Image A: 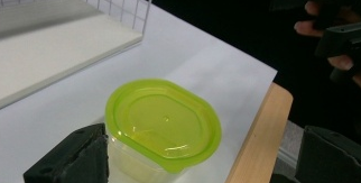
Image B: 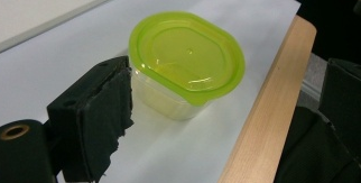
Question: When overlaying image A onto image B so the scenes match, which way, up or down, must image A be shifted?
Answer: up

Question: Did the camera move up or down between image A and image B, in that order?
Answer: down

